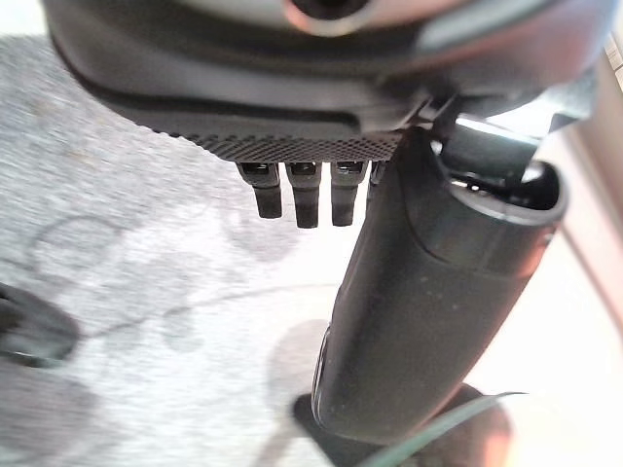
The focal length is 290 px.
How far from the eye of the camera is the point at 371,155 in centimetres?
9.1

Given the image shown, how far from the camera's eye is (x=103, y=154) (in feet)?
1.462

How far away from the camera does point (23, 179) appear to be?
0.385m

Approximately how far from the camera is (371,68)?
4.6 cm

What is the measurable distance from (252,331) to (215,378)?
0.091m

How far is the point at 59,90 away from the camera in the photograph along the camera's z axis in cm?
43.1

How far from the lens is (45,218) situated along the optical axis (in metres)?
0.389

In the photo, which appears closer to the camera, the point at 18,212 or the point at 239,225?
the point at 18,212

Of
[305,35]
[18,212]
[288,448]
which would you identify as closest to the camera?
[305,35]

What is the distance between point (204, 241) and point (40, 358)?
24.8cm

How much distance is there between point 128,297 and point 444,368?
1.544ft

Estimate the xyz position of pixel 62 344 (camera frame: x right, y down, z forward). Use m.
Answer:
(-0.323, 0.122, 0.366)

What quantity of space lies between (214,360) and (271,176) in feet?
1.399

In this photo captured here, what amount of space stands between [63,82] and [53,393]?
0.434 meters

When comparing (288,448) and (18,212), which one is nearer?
(18,212)

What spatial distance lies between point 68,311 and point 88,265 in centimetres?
6.3

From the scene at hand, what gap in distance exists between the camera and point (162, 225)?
1.541 ft

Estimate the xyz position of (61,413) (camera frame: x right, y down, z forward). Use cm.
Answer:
(-31.6, 20.2, 35.4)

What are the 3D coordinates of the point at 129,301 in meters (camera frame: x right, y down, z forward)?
(-0.277, 0.079, 0.423)

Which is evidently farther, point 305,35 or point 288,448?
point 288,448

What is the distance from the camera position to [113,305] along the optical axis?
0.411 m

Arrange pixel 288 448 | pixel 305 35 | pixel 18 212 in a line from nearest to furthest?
pixel 305 35 < pixel 18 212 < pixel 288 448

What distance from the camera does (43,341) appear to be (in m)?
0.350
